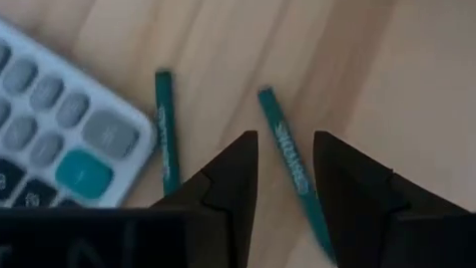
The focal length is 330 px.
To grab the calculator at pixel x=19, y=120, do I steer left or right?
From what I can see, left.
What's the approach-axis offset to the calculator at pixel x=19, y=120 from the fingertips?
About 0.035 m along the axis.
